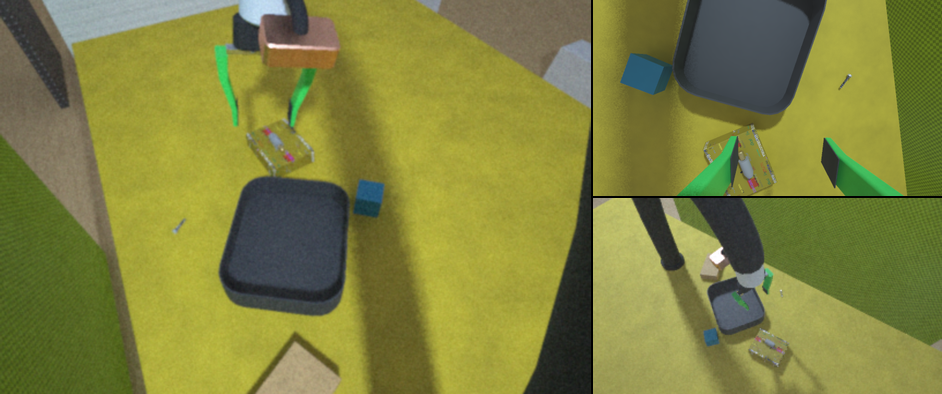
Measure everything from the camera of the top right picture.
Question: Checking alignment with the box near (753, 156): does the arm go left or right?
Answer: left

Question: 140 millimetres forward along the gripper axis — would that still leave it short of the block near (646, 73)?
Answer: nope

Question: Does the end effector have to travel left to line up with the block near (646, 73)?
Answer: yep

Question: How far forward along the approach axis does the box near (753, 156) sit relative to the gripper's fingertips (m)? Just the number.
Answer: 0.120

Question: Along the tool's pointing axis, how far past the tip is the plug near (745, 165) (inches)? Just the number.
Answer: 4.0

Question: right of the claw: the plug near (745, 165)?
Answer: nope

